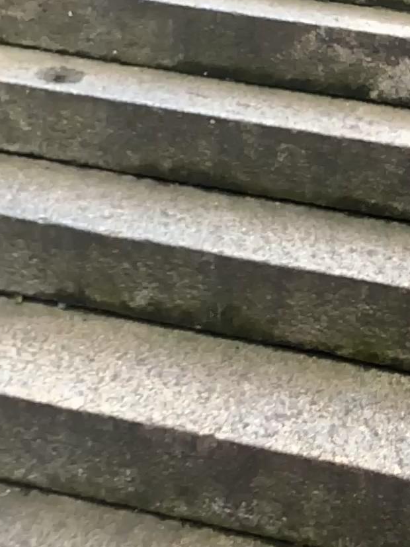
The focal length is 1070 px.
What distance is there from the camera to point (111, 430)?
1756 mm

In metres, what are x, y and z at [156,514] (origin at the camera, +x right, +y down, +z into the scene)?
(-0.08, 0.38, 1.79)

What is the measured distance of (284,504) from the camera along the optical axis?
5.71 ft

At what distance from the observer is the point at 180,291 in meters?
1.98

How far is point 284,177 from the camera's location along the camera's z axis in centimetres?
219

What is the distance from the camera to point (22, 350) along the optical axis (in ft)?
6.14

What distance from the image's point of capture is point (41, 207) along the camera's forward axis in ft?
6.62

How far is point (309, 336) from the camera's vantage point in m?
1.97

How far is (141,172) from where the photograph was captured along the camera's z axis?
7.36 feet

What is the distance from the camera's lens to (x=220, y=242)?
1996 mm
